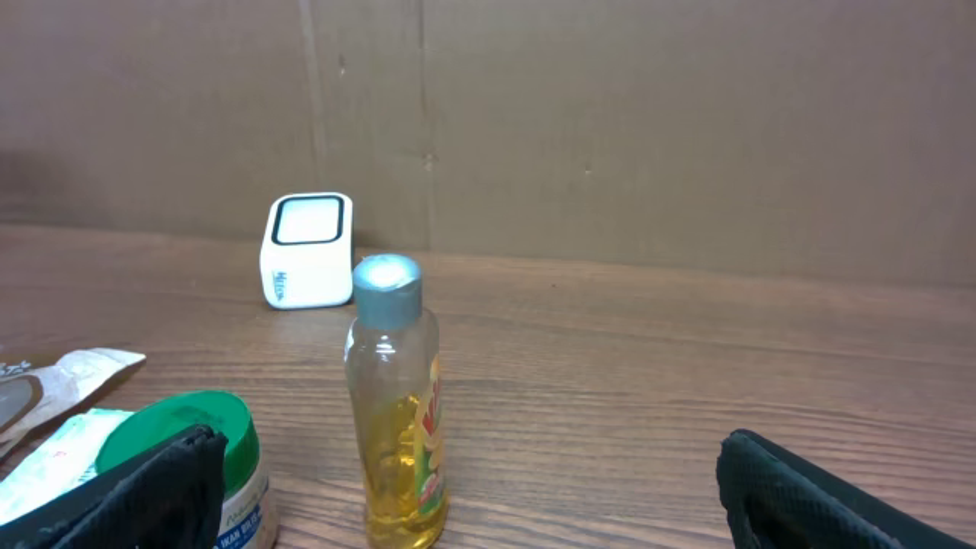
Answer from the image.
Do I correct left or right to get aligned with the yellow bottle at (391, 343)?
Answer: left
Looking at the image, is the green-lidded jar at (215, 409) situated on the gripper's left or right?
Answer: left
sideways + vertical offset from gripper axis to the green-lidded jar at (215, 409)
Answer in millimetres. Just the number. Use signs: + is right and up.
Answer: -139, -98
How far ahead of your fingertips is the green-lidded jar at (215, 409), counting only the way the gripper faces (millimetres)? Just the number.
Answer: 128
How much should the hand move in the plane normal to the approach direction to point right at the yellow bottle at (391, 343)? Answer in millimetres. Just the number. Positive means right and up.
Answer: -43, -52
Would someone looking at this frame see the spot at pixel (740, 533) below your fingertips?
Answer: yes
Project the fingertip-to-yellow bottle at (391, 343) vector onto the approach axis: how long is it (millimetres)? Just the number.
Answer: 119
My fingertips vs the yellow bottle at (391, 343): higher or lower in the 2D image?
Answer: lower
